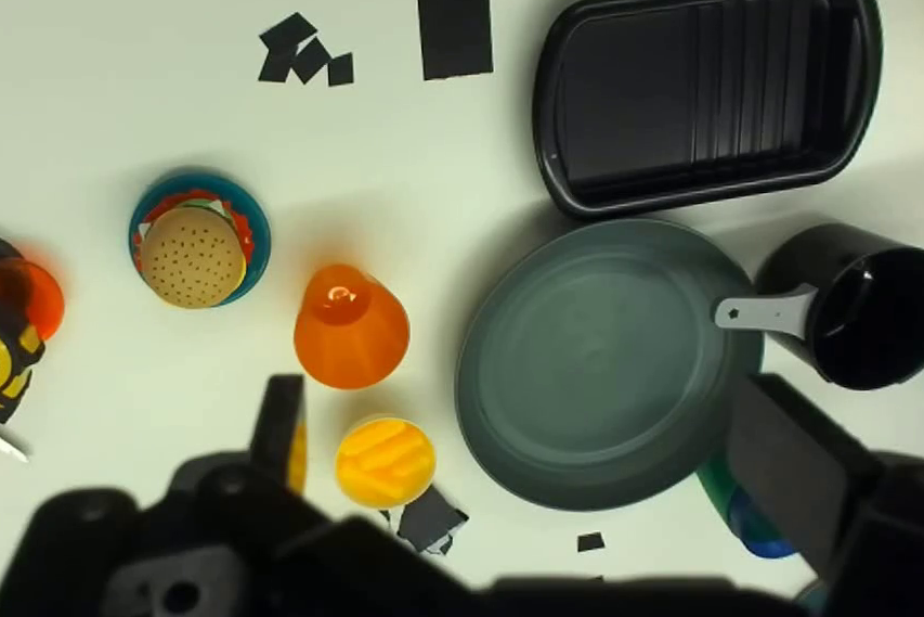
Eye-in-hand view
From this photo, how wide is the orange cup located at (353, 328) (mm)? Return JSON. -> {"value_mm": 80}
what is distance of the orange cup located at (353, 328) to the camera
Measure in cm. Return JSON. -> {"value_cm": 57}
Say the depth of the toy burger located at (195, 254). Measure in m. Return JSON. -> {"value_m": 0.52}
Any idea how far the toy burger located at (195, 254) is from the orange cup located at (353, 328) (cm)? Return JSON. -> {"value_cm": 13}
